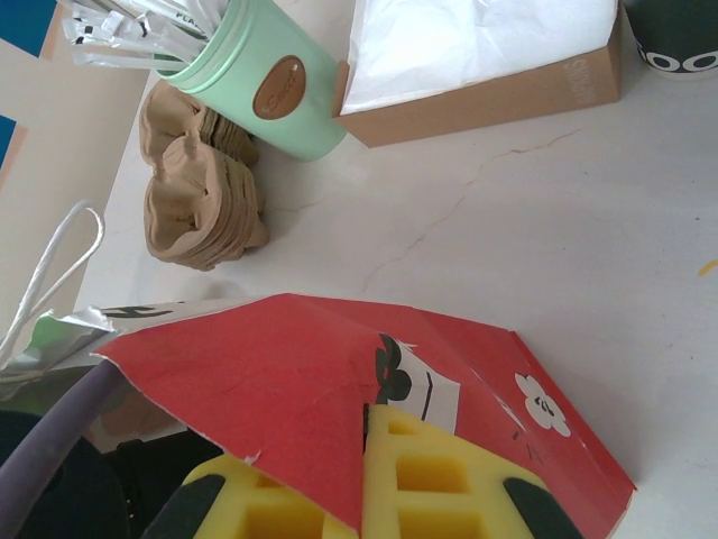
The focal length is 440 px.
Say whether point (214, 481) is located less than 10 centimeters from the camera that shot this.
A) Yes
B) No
A
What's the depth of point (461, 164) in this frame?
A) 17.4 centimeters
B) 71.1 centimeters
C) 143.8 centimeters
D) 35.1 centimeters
D
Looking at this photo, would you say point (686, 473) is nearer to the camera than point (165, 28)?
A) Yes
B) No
A
